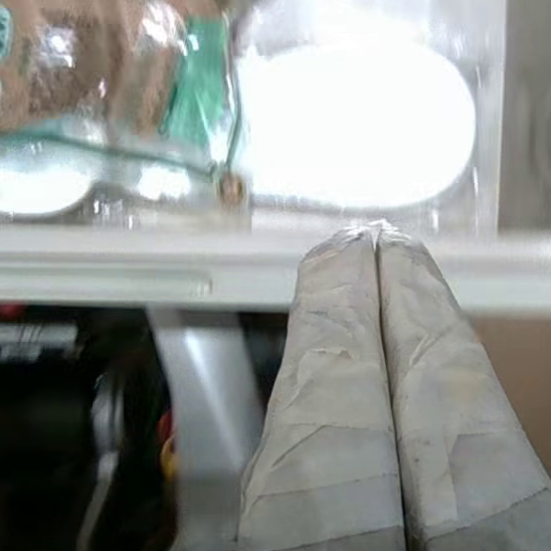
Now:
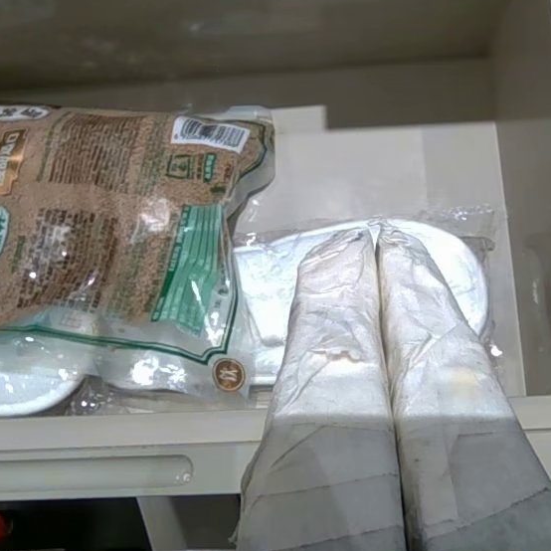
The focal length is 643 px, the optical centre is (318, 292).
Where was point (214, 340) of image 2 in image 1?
[217, 154]
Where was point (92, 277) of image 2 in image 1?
[100, 87]
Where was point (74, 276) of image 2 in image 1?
[81, 84]
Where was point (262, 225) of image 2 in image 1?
[263, 33]
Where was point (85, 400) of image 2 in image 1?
[96, 202]
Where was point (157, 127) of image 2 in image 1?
out of view
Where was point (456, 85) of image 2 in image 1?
out of view
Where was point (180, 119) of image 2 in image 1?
out of view
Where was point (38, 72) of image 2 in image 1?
out of view
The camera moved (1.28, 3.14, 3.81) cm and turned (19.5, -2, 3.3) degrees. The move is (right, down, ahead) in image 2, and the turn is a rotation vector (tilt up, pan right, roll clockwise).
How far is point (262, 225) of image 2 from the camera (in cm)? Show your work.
Same point in image 1: (263, 33)
Lens distortion: small
Without the rotation = (263, 33) rotated by (-19.5, 2, -3.3) degrees = (281, 267)
Parallax in y = 267 - 225 = 42 px
Pixels from centre = 267 - 292 = -25 px
Depth = (focal length * move down - pixels from centre * move ahead) / parallax = (643 * 3.14 - (-25) * 3.81) / 42 = (2019.02 - (-95.25)) / 42 = 2114.27 / 42 = 50.3 cm
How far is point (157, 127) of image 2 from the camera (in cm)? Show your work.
Same point in image 1: out of view, so can't triangulate
Depth: about 47.2 cm
